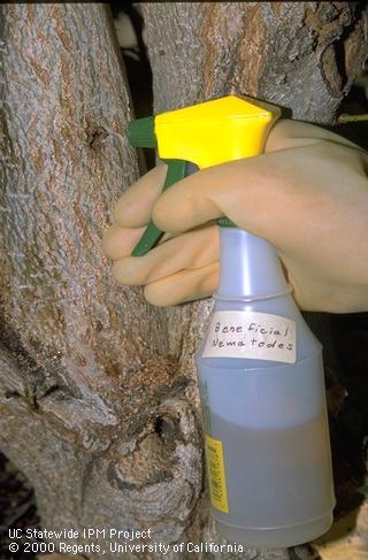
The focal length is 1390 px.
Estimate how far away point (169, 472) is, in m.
0.906
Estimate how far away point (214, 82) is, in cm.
86.9
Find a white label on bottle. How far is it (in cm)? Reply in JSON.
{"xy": [251, 336], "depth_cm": 79.1}
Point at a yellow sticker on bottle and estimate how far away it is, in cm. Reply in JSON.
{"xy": [216, 474], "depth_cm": 82.9}
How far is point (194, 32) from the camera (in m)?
0.870
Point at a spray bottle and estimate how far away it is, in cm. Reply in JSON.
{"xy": [252, 351], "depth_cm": 79.0}
